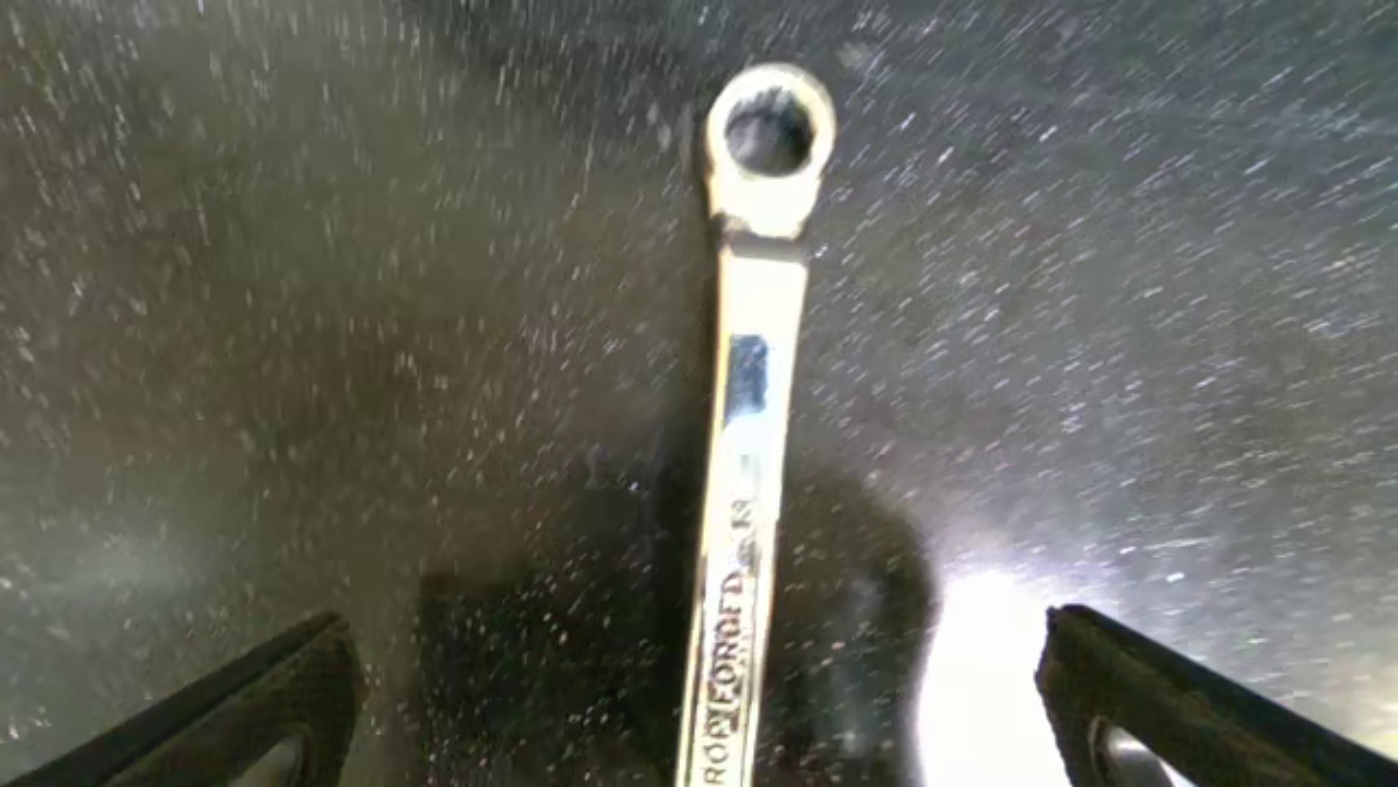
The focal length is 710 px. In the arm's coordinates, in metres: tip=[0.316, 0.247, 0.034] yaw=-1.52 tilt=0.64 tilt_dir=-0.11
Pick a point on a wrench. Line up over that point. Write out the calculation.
Wrench: at (743, 438)
Spot straight below the gripper: (677, 630)
Offset right in the image ≈ 0.011 m
Offset up in the image ≈ 0.033 m
Image right, in the arm's axes = (cos(yaw), sin(yaw)) = (cos(-1.52), sin(-1.52)) = (0.051, -0.999)
Image up, in the arm's axes = (-sin(yaw), cos(yaw)) = (0.999, 0.051)
Move = offset right × image right + offset up × image up = 0.011 × (0.051, -0.999) + 0.033 × (0.999, 0.051) = (0.034, -0.009) m
Target = tip + move = (0.316, 0.247) + (0.034, -0.009) = (0.350, 0.238) m
Distance to move = √(0.034² + (-0.009)²) = 0.035 m
Lined up to begin with (within 0.02 m)? 0.035 ≥ 0.02, so no
